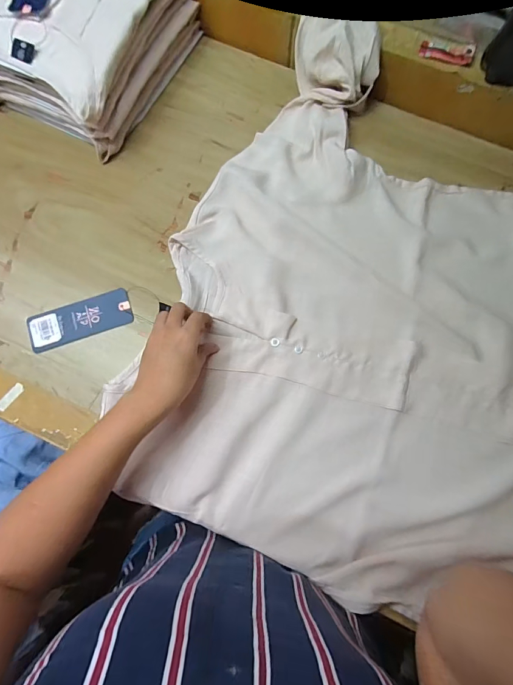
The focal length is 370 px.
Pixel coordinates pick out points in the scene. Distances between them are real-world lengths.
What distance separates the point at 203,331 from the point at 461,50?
0.488m

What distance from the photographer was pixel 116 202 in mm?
486

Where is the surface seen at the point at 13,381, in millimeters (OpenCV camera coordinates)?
(-276, 44, 416)

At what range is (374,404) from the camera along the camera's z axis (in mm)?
414

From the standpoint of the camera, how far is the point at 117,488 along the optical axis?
0.389 m

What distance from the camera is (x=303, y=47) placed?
50.0 centimetres

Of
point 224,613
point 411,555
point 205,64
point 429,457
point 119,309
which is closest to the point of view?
point 224,613

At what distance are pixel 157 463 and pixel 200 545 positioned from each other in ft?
0.310

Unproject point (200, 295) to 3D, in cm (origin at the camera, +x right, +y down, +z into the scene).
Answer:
(-6.9, -5.7, 44.8)

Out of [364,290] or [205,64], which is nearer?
[364,290]

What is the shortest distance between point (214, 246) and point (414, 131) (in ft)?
1.133

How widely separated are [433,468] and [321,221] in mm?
323

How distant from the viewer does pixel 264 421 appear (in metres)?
0.407

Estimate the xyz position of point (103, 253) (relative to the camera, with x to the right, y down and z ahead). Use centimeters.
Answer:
(-19.2, -11.0, 45.9)

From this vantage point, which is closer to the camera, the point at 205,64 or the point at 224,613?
the point at 224,613

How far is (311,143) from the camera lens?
0.504 meters

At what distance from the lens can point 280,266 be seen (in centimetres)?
45.4

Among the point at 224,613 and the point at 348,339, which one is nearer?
the point at 224,613

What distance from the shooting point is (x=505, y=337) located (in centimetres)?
43.1

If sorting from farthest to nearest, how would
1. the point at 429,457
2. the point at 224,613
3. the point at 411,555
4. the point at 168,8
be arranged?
the point at 168,8, the point at 429,457, the point at 411,555, the point at 224,613

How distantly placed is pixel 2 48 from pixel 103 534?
1.174m

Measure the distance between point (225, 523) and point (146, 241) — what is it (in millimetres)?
345

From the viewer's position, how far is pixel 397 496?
38.1 centimetres
